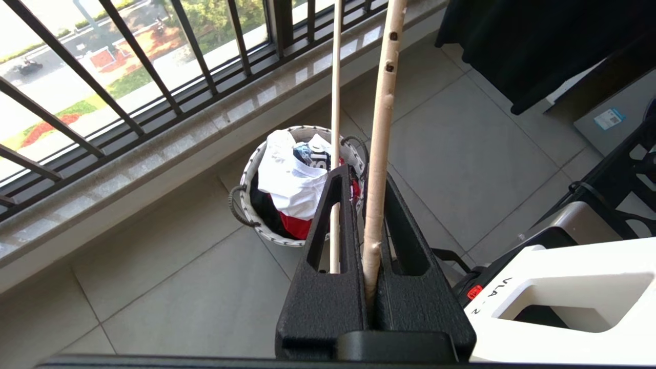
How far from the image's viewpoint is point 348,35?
1.23 meters

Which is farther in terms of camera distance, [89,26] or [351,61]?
[351,61]

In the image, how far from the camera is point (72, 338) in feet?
3.63

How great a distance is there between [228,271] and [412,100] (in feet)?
3.37

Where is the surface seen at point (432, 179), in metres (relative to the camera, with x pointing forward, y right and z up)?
(1.372, 0.430, 0.035)

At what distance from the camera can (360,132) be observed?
4.653 feet

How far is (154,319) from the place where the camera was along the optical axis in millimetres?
1146

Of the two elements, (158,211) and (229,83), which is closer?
(229,83)

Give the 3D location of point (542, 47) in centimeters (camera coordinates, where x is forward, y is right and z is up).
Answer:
(74.2, 47.9, 31.2)

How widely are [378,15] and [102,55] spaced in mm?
930

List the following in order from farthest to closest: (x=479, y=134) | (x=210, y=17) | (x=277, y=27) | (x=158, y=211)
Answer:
1. (x=479, y=134)
2. (x=158, y=211)
3. (x=277, y=27)
4. (x=210, y=17)

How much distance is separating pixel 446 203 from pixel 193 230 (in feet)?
3.21

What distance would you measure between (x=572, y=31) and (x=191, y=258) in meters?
1.26

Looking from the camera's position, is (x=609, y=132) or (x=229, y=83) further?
(x=609, y=132)

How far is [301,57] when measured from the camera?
1176 millimetres

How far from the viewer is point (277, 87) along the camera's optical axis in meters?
1.14

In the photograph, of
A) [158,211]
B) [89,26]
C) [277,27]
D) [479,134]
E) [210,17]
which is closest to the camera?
[89,26]

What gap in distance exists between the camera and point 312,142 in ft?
3.11

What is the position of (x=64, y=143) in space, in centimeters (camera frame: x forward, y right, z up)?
(91.8, -71.8, 12.1)

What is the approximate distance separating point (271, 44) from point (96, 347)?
1156 mm

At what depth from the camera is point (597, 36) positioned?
666 millimetres

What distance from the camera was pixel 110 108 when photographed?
903 millimetres

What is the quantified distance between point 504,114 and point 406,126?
1.519 feet
